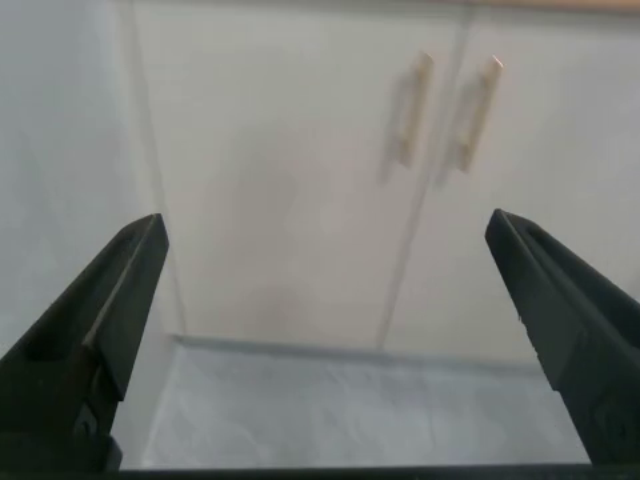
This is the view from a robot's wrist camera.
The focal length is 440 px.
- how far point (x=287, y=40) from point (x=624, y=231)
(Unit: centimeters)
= 59.9
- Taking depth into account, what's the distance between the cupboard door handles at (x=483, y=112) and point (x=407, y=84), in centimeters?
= 10.4
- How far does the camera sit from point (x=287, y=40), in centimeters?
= 51.3
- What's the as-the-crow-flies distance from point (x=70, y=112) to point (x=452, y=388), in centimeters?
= 89.3
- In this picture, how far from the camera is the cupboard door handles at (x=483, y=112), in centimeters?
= 55.8
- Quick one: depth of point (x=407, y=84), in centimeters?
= 54.8
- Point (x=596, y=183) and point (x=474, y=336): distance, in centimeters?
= 36.6
